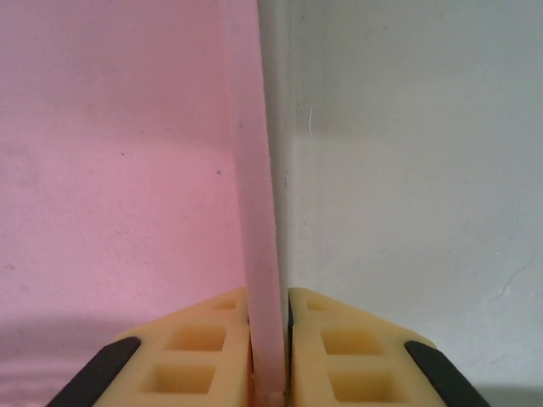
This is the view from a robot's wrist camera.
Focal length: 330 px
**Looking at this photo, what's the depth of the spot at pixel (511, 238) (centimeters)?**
13.9 centimeters.

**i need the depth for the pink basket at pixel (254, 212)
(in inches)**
2.2 inches.

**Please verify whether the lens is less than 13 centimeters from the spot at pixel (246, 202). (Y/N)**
Y.

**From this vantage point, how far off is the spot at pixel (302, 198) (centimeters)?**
13.4 centimeters.

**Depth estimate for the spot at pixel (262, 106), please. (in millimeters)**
54 millimeters.

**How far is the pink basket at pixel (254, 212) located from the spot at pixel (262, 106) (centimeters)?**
1.8 centimeters.

